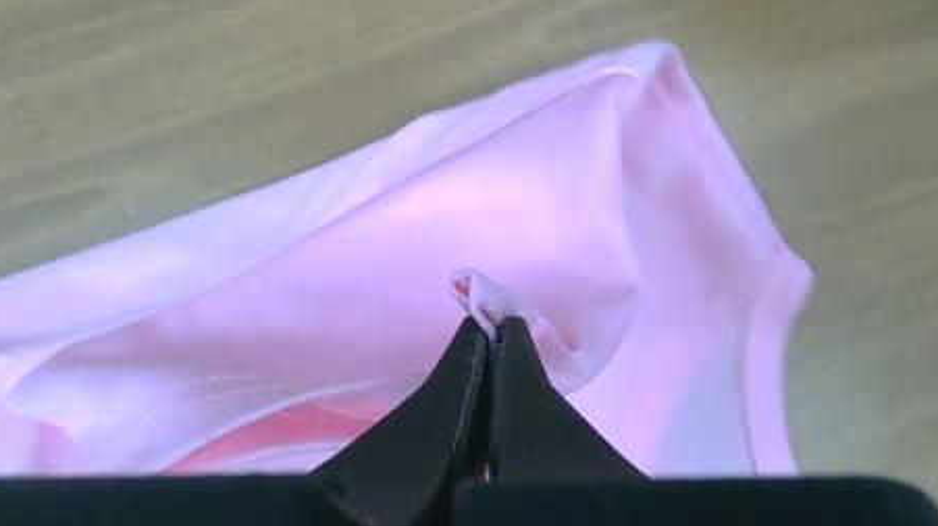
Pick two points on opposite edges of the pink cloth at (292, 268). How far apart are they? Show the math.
Physical size: about 24.3 cm
Edge pixels: (18, 275), (796, 256)
Size in pixels = sqrt((796 - 18)^2 + (275 - 256)^2) = 778 px
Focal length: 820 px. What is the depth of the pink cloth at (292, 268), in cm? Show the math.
Distance from the camera = focal length * physical size / size in pixels = 820 * 24.3 / 778 = 25.6 cm
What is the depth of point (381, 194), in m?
0.25
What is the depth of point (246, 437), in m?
0.24
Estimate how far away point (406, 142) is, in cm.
25.4
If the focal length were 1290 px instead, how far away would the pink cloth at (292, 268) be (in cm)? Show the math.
Distance from the camera = focal length * physical size / size in pixels = 1290 * 24.3 / 778 = 40.3 cm
